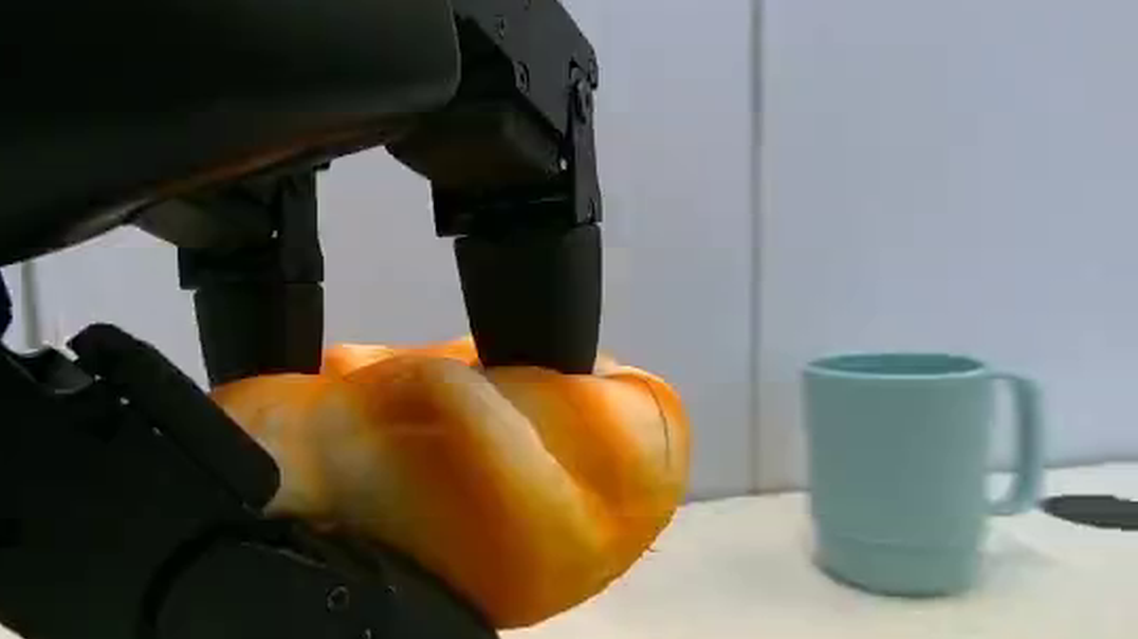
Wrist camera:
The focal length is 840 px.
[request] What's the z-distance of the mug at (906, 468) from the camera in cm? Answer in JSON.
[reply] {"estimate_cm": 31.9}
[request] For the mug at (906, 468), is its width over 20 cm? Answer in JSON.
[reply] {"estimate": false}
